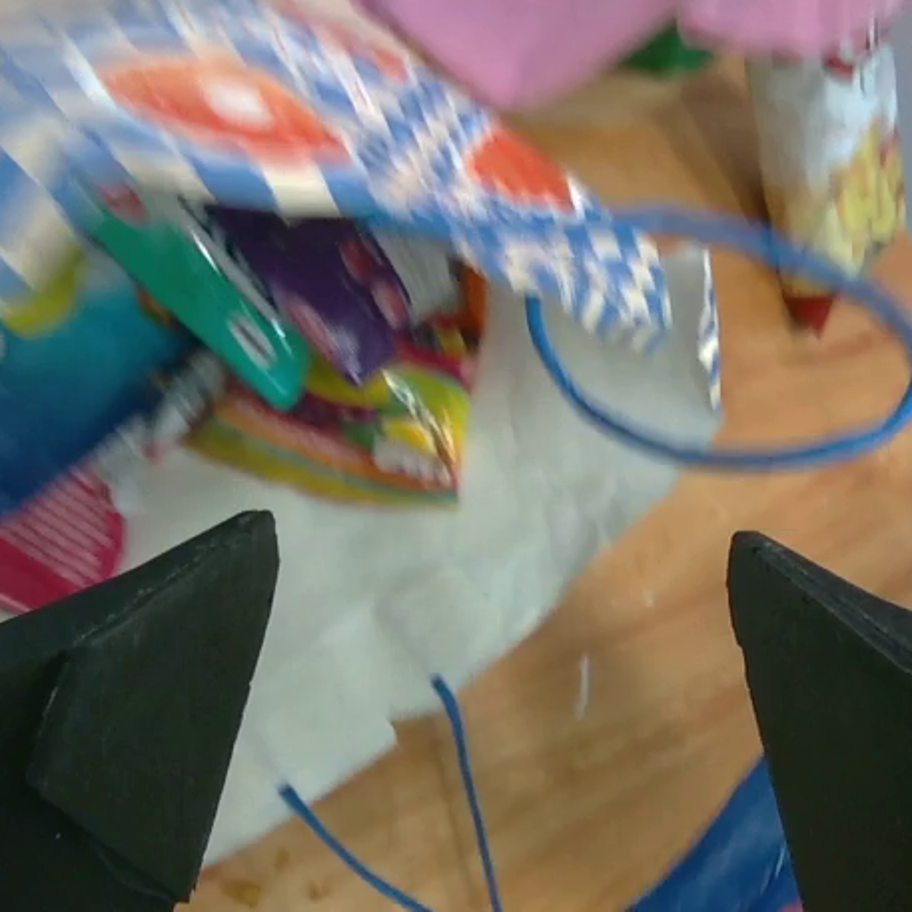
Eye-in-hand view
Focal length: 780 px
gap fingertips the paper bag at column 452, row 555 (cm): 21.5
